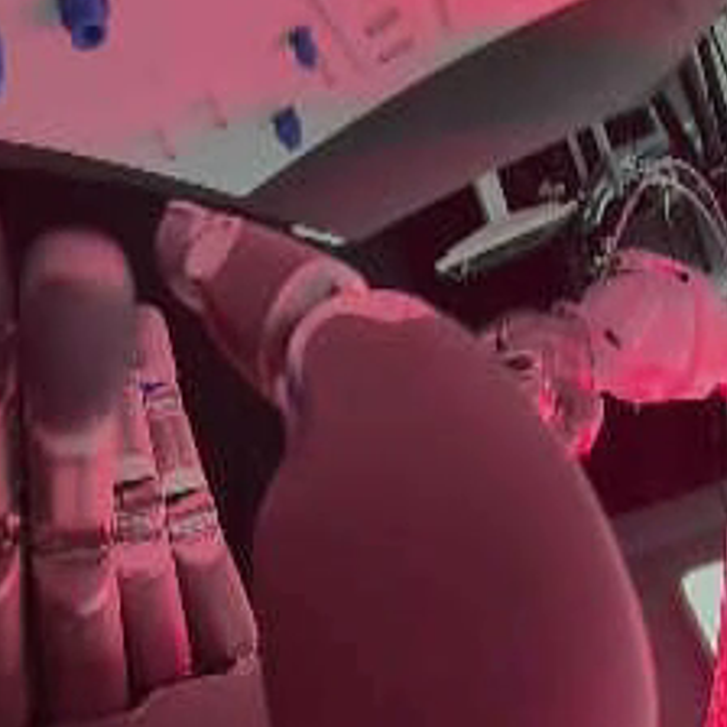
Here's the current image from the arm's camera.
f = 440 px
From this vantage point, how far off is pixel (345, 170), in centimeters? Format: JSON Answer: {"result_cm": 47.4}
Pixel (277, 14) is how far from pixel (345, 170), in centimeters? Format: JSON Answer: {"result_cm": 26.3}
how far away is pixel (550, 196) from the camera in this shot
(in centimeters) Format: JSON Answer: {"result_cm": 162.0}
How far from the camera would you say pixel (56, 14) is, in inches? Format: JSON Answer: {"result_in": 5.3}
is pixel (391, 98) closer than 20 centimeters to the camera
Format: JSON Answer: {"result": false}
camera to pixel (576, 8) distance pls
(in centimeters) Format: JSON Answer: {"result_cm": 31.2}
